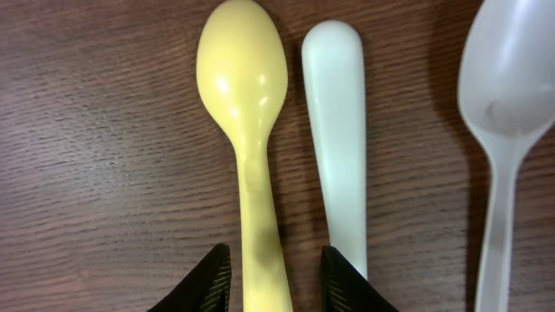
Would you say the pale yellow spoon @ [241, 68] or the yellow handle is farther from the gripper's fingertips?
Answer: pale yellow spoon
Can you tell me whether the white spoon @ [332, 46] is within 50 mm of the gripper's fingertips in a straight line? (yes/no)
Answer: no
